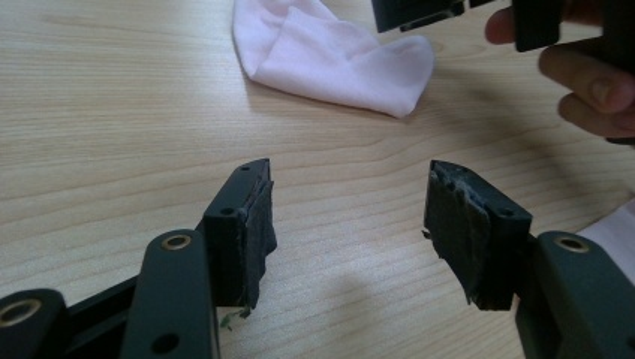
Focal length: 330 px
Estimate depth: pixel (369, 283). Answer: Seen from the camera, pixel (369, 283) lies at a depth of 119 mm.
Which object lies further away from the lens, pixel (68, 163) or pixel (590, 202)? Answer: Of the pair pixel (68, 163) and pixel (590, 202), the one farther out is pixel (590, 202).
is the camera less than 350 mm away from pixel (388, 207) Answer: yes
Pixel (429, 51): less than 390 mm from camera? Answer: yes
